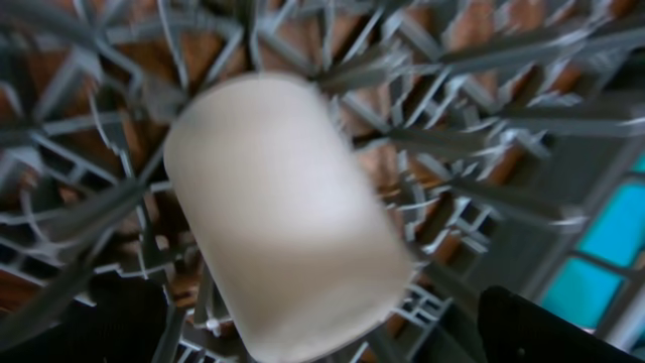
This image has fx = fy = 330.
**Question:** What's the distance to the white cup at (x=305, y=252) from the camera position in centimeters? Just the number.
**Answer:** 10.1

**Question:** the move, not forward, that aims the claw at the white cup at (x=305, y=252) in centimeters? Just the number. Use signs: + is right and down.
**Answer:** (-0.4, -0.9)

